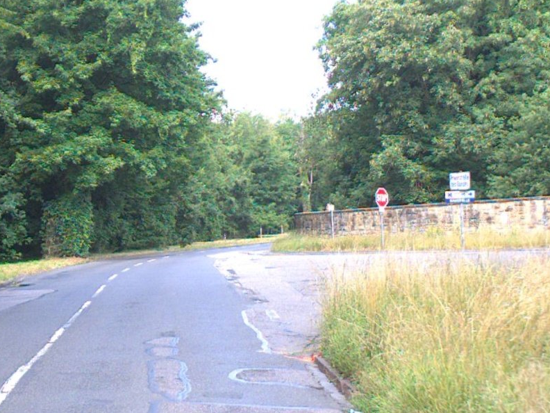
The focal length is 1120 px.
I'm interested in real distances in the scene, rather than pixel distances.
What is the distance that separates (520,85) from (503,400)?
76898 mm

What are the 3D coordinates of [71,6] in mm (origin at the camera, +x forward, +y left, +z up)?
(54613, 9950, 9321)

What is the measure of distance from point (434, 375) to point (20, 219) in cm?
4879

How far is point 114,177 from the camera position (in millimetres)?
64559

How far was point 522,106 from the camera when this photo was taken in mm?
70193

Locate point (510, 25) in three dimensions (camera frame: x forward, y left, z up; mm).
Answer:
(77645, -15728, 11585)

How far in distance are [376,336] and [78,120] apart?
4591 centimetres

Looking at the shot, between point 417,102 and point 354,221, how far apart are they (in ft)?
47.6

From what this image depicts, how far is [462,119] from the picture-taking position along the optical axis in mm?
75385

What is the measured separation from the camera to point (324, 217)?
6817 centimetres

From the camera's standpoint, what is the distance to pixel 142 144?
58.4 meters

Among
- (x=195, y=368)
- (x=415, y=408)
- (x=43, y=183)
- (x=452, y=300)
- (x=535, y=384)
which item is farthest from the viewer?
(x=43, y=183)

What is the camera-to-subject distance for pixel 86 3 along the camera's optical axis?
5407 centimetres

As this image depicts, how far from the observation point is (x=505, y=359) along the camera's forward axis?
7745 millimetres

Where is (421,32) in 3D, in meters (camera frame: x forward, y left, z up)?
(75.91, -9.62, 10.99)

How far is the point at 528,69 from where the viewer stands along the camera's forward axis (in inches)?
3184

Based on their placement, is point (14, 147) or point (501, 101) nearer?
point (14, 147)

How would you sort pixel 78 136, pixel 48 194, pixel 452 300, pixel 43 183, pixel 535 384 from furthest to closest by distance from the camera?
pixel 48 194, pixel 43 183, pixel 78 136, pixel 452 300, pixel 535 384

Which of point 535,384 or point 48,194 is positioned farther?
point 48,194

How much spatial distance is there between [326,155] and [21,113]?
32557mm

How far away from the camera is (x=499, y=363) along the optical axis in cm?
742

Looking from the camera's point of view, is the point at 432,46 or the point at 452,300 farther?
the point at 432,46

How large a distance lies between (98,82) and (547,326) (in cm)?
5397
